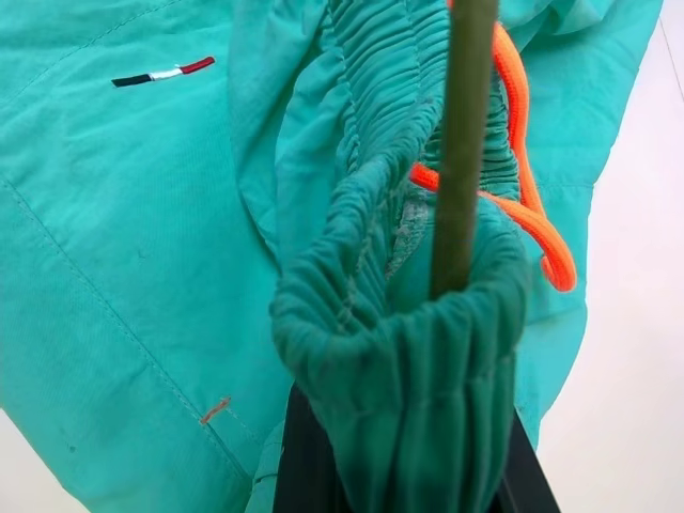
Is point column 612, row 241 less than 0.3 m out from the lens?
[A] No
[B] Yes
B

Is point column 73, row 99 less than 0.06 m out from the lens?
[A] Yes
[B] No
B

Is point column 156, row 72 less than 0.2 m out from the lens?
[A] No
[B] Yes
B

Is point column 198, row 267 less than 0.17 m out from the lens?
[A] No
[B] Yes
B

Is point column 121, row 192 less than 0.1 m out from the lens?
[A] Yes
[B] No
B

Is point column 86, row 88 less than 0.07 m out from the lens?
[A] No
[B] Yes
A

